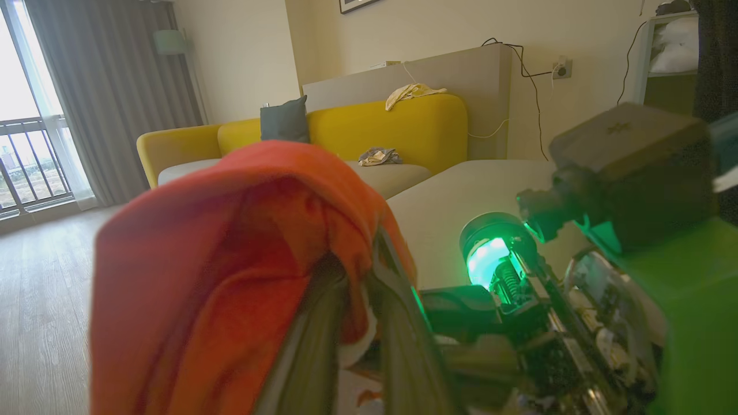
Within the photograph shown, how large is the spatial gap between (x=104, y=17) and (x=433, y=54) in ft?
9.93

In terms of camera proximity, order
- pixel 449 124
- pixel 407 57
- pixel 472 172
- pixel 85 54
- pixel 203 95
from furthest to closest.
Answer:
1. pixel 203 95
2. pixel 85 54
3. pixel 407 57
4. pixel 449 124
5. pixel 472 172

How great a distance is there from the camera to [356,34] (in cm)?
207.9

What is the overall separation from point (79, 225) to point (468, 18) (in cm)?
317.4

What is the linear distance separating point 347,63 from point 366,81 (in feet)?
1.83

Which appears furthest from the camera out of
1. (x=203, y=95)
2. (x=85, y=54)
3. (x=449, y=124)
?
(x=203, y=95)

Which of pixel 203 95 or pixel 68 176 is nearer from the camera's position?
pixel 68 176

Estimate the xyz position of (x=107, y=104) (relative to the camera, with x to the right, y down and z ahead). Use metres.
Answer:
(-2.455, -0.905, 2.590)

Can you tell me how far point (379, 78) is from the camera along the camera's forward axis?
67.10 inches

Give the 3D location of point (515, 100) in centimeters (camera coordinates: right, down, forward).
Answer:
(82.2, -55.7, 156.1)

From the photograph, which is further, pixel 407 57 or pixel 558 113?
pixel 407 57

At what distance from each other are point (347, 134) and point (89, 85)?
8.628 ft

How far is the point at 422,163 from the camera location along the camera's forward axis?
1401 mm

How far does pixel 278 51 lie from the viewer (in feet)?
7.34

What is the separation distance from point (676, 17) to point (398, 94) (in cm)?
116.8

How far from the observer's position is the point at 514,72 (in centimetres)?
152.8

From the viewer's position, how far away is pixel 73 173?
2.52m

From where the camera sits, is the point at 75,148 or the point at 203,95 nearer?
the point at 75,148

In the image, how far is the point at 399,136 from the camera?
1461 mm

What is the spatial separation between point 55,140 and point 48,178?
355 millimetres

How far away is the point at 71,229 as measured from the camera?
2099mm

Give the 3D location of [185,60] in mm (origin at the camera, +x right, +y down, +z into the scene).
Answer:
(-1986, -1525, 3040)

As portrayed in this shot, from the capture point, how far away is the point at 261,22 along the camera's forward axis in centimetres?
224.1
